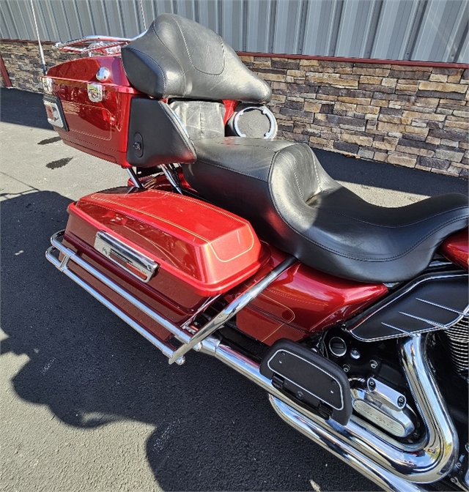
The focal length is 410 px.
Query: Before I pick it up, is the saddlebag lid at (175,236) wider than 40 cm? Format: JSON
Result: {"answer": false}
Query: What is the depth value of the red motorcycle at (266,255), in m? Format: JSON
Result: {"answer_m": 1.140}
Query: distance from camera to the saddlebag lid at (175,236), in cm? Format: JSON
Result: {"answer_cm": 104.8}
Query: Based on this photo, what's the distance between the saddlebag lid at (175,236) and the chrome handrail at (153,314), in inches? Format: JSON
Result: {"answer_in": 9.7}
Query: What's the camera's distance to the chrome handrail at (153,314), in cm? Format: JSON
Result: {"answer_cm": 114.4}
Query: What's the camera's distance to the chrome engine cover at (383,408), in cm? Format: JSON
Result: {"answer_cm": 105.2}
